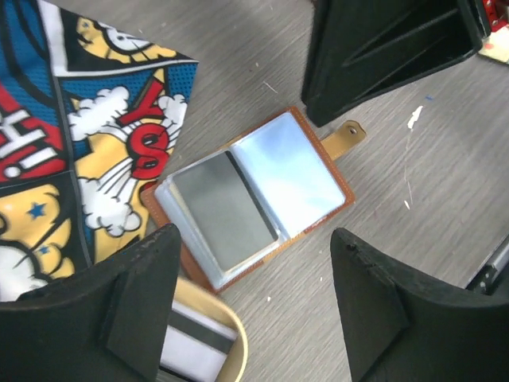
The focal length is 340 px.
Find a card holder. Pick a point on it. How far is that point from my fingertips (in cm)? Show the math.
Where the fingertips would meet: pixel (254, 234), depth ≈ 14.9 cm
Card holder: pixel (251, 196), depth ≈ 28.2 cm
Forward = object depth - fingertip depth = 28.2 - 14.9 = 13.3 cm
Right of the fingertips ≈ -0.4 cm
Down from the fingertips ≈ -1.5 cm
Straight-line distance = √(forward² + right² + down²) = √(13.3² + (-0.4)² + (-1.5)²) = 13.4 cm
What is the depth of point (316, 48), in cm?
16.8
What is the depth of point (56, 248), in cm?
24.4
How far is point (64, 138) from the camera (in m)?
0.267
